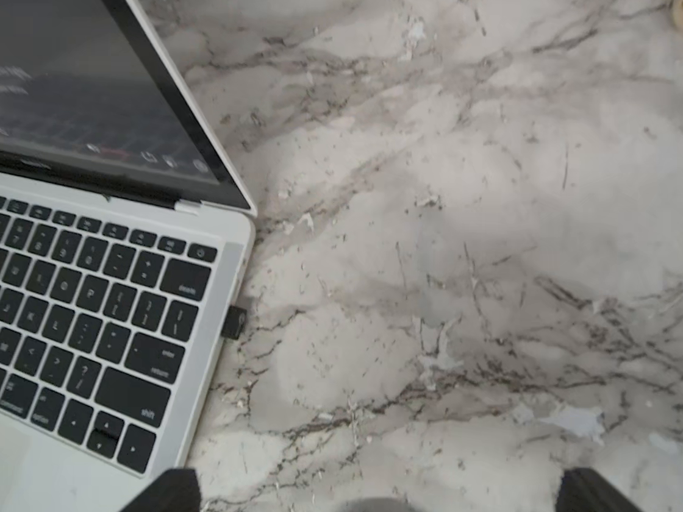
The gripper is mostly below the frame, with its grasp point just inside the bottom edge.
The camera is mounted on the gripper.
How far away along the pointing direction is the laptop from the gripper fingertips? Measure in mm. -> Roughly 112 millimeters
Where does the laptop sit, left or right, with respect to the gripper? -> Left
